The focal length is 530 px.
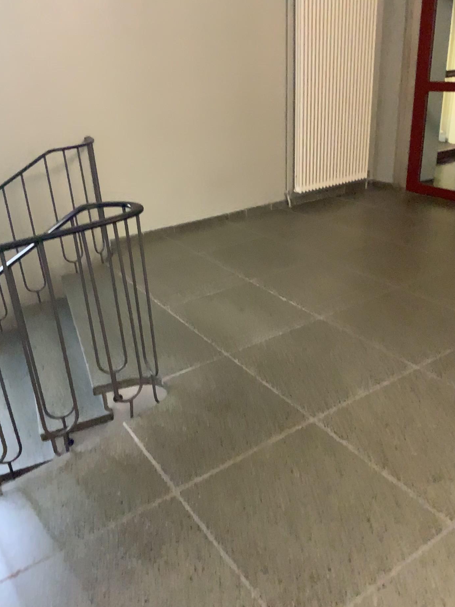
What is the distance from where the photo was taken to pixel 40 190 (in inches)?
156

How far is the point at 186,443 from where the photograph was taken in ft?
7.23

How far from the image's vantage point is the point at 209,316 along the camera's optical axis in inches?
127

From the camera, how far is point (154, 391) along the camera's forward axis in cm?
261

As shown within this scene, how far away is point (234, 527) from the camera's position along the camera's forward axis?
1.80 metres

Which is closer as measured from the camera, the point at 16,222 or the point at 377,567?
the point at 377,567

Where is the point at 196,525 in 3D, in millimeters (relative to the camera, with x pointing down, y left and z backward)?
(758, 105, -1816)

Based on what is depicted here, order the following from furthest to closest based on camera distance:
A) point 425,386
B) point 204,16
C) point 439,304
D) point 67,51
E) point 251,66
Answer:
1. point 251,66
2. point 204,16
3. point 67,51
4. point 439,304
5. point 425,386

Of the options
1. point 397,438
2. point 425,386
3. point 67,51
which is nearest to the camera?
point 397,438

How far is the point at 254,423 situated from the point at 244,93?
11.3ft

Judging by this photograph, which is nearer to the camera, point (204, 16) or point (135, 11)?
point (135, 11)

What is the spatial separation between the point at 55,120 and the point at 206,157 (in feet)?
4.52

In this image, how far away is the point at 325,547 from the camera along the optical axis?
1.71m

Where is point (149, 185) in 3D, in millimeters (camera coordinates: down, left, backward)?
(-1017, 669, -4515)

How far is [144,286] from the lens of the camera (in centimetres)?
244

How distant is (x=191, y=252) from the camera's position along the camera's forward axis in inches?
169

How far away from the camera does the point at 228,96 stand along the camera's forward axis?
4661 mm

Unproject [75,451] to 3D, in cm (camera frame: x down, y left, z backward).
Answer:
(63, 66, -228)

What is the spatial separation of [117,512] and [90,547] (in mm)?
157

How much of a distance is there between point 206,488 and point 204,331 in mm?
1206

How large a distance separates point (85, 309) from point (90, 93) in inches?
95.3

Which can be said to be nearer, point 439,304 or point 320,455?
point 320,455

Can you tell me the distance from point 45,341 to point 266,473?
1936mm
